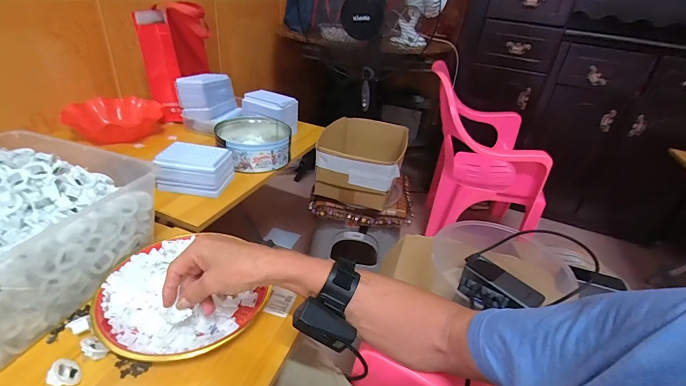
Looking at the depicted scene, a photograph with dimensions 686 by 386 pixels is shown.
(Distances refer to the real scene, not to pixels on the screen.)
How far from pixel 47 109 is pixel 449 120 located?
1.043m

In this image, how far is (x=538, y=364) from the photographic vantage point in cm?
27.9

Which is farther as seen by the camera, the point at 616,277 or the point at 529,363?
the point at 616,277

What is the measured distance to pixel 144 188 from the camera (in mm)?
502

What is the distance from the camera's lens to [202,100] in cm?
86.7

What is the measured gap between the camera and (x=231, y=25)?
1183 millimetres

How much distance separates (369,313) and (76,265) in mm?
361

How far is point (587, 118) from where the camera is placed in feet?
3.845

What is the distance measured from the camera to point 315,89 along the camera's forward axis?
156.9cm

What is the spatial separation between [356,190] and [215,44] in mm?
719

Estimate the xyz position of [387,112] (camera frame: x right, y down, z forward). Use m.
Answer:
(0.235, -0.425, 1.816)

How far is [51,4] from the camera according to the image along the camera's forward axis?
71.9 cm

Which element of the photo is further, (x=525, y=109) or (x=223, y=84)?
(x=525, y=109)

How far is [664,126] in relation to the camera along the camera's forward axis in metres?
1.061

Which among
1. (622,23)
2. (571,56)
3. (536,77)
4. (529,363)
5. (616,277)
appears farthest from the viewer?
(536,77)

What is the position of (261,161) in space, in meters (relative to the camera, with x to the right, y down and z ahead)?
(-0.184, -0.071, 0.774)

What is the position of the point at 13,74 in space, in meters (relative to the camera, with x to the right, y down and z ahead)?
(-0.688, -0.246, 0.714)

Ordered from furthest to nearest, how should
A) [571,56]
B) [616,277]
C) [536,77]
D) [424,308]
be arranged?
[536,77] → [571,56] → [616,277] → [424,308]

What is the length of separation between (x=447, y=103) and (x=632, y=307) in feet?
2.824

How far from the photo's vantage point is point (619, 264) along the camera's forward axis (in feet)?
3.927

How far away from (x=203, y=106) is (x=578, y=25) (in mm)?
1075

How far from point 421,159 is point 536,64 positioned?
0.843 meters

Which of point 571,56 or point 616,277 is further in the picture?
point 571,56
